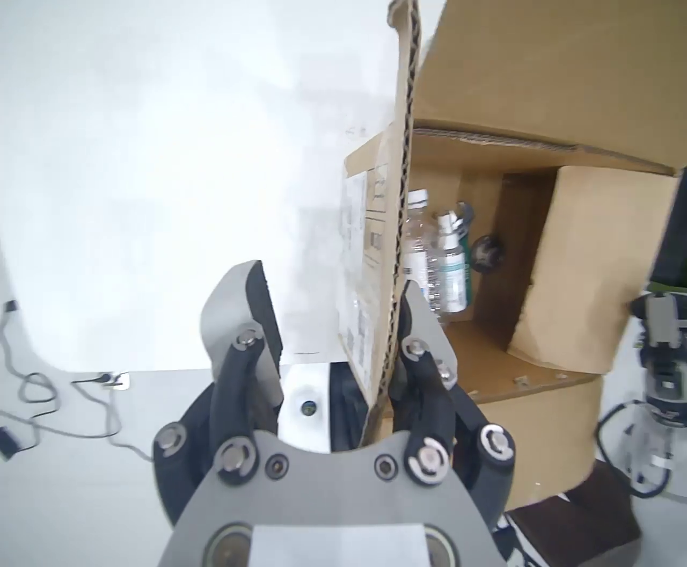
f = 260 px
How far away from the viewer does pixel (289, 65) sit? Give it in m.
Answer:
About 0.25 m.
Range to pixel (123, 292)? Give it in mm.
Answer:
Roughly 305 mm from the viewpoint.
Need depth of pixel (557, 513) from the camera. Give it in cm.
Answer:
Around 70 cm.
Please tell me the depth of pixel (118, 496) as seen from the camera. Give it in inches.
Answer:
I'd say 48 in.
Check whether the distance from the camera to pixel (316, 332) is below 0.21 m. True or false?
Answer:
false
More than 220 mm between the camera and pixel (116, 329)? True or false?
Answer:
true
